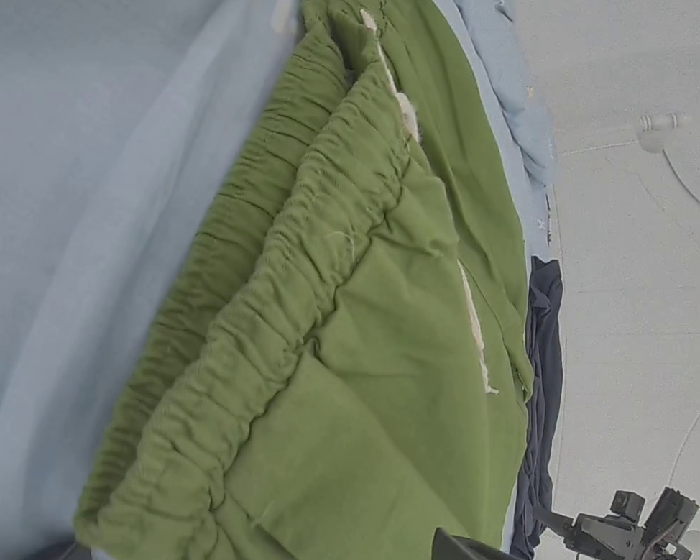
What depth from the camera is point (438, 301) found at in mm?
127

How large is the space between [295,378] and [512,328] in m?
0.276

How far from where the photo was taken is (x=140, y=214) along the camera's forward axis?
83 mm

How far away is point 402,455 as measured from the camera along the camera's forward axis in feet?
0.389

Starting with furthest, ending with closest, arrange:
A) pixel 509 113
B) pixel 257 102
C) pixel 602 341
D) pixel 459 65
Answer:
pixel 602 341
pixel 509 113
pixel 459 65
pixel 257 102

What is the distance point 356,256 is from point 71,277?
75 millimetres

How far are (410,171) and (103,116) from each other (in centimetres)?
9.7

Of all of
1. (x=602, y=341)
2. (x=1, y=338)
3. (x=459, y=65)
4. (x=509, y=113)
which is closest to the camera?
(x=1, y=338)

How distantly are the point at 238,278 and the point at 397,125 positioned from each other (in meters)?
0.078

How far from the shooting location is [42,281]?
60 mm

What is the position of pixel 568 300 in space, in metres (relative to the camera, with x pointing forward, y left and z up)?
(1.068, -0.649, -0.039)

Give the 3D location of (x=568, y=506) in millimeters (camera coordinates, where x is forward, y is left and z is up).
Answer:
(798, -590, -531)

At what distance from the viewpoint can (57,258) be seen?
64 mm

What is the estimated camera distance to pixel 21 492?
0.155ft

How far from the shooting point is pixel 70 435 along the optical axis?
0.195 feet

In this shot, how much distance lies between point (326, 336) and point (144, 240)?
2.11 inches

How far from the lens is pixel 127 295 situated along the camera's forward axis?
0.255 ft

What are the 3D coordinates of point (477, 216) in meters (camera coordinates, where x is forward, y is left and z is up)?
(0.254, -0.085, 0.044)

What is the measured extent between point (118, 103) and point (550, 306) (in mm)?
711

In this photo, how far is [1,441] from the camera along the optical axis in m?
0.047

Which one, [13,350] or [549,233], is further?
[549,233]

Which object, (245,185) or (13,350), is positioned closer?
(13,350)
